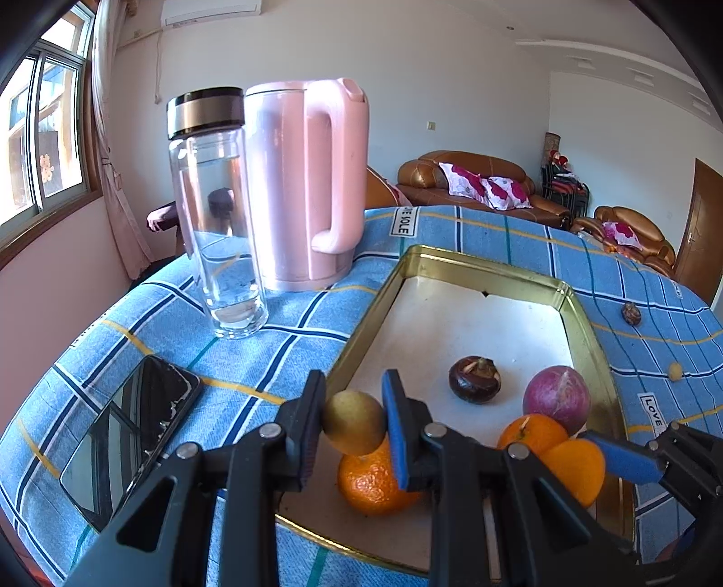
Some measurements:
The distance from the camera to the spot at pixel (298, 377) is 21 cm.
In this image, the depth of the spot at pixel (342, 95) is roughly 16 cm.
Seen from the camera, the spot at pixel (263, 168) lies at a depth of 23 cm.
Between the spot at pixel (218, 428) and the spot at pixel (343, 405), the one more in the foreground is the spot at pixel (343, 405).
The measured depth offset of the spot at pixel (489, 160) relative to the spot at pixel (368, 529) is 242 cm.
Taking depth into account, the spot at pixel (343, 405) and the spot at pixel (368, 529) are 8 cm apart.
